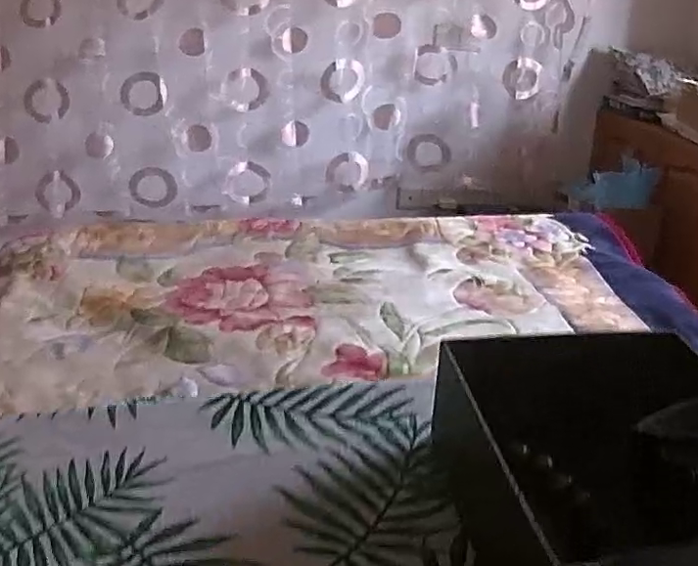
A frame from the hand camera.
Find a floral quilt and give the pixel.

(248, 304)

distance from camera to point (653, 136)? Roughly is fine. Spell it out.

one hundred eighty-two centimetres

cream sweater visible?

no

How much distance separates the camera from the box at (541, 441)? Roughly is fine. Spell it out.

twenty-seven centimetres

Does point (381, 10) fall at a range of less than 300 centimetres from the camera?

yes

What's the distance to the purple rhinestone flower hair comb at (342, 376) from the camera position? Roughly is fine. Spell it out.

not in the image

